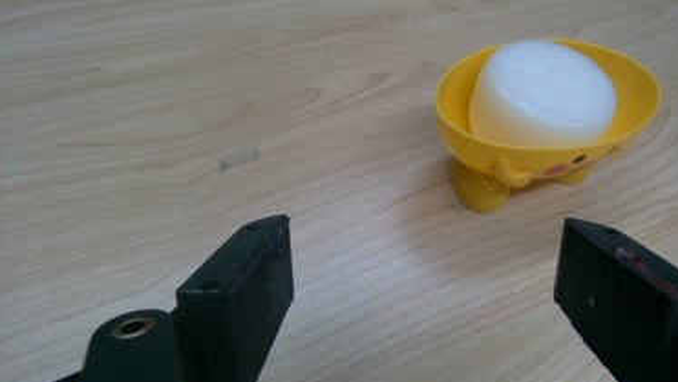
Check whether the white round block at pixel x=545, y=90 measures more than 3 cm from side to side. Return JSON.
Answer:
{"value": true}
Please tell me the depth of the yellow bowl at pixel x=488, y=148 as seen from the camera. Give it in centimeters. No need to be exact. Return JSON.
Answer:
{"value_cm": 17}
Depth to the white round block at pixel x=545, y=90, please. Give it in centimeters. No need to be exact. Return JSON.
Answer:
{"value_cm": 18}
